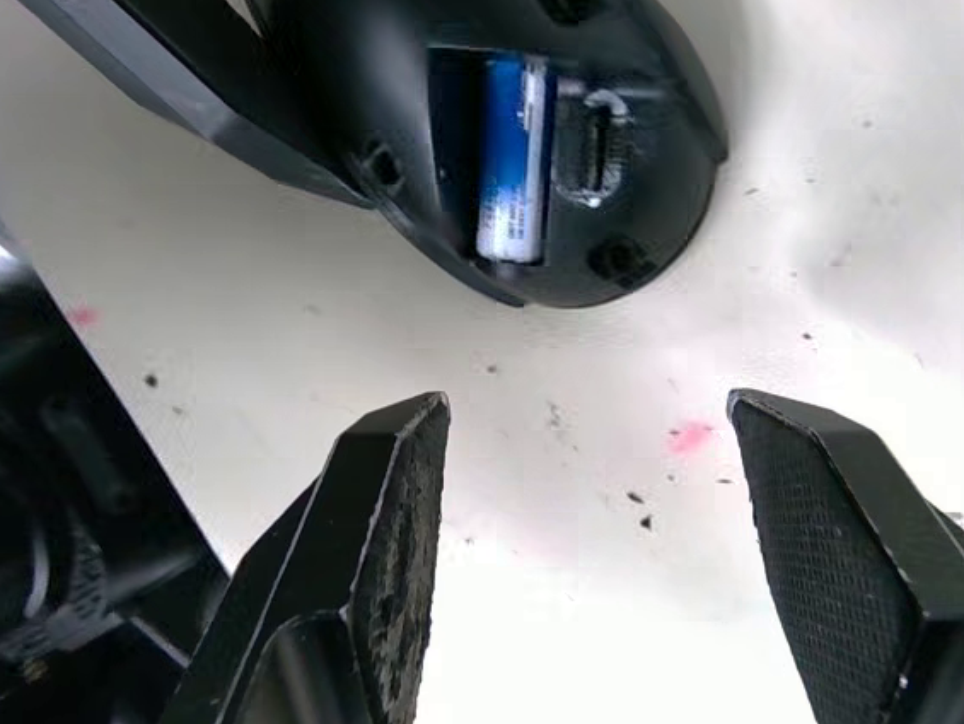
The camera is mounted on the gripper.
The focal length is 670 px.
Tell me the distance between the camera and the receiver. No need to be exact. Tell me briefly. Its depth is about 108 mm.
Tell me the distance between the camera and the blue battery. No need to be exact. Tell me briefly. Its depth is about 110 mm.
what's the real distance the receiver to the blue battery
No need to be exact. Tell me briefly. It comes to 13 mm.
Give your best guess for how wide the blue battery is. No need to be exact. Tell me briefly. 11 mm or so.
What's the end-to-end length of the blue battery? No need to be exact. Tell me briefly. It's 33 mm long.
